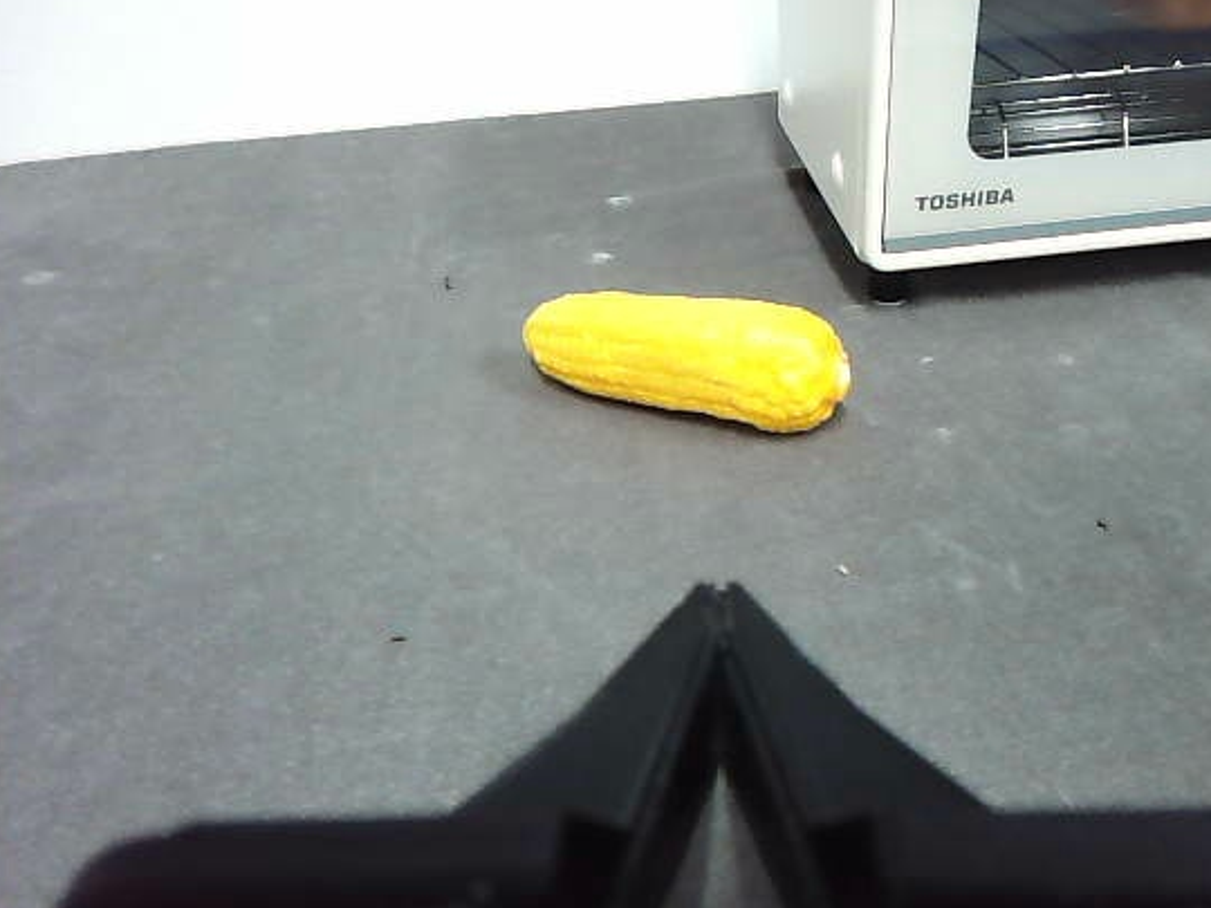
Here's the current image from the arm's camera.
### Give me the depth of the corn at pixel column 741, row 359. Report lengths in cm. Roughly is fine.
35 centimeters or so.

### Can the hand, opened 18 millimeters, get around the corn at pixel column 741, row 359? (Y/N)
N

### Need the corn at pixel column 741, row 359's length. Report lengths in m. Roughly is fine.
My estimate is 0.13 meters.

